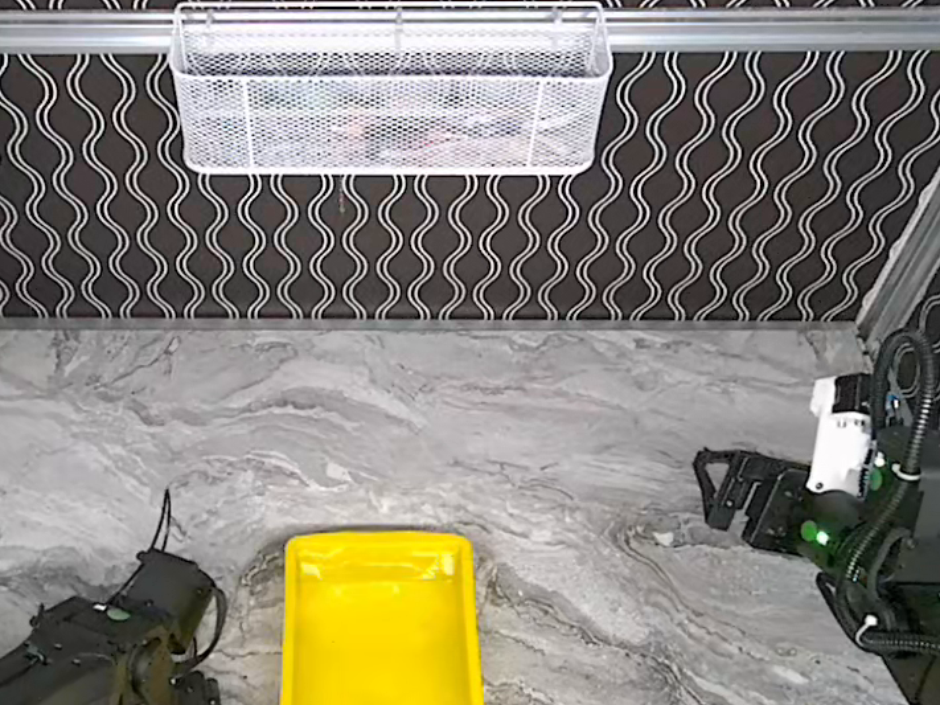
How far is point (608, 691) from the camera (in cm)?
93.6
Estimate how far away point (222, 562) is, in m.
1.019
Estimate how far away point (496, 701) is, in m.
0.924
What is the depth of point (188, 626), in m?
0.767
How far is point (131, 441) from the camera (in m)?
1.122
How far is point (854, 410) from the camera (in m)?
0.721
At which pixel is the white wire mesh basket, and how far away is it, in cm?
(389, 90), 61.6 cm
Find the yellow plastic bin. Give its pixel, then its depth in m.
(385, 681), 0.927 m
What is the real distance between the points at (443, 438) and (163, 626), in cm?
48.1
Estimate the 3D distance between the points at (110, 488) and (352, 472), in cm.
26.5
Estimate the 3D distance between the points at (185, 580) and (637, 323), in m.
0.759
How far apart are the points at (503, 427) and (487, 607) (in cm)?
23.5
